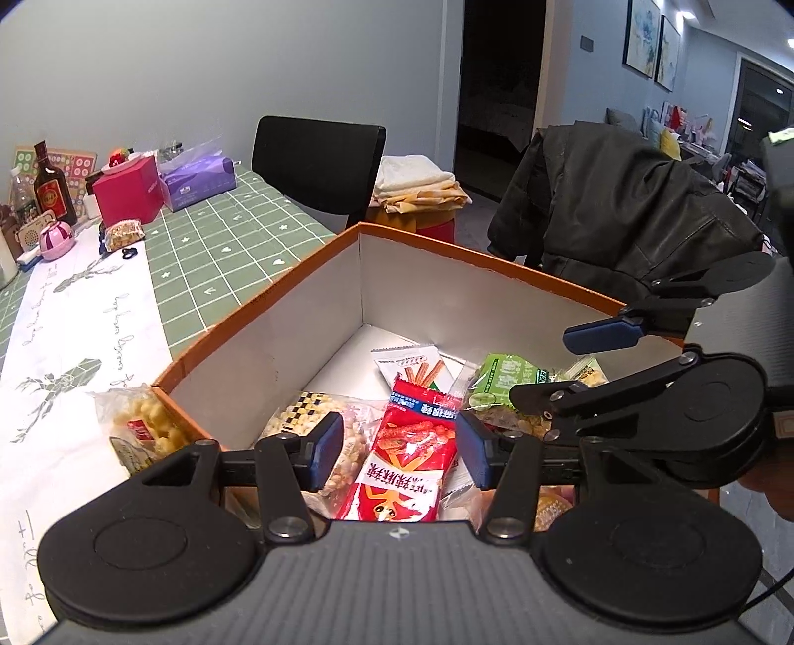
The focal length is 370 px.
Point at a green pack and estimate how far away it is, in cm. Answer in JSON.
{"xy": [496, 382], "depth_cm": 24.1}
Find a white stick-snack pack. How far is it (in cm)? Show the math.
Pixel: (407, 361)
Endpoints: (378, 369), (447, 369)
Span in pixels = 447 − 378 = 69 px
True span ≈ 6.0 cm
Distance from the camera = focal length × true span ÷ span in pixels = 370 × 6.0 ÷ 69 = 32.2 cm
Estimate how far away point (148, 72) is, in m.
0.59
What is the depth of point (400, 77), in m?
1.05
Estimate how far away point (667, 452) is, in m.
0.08
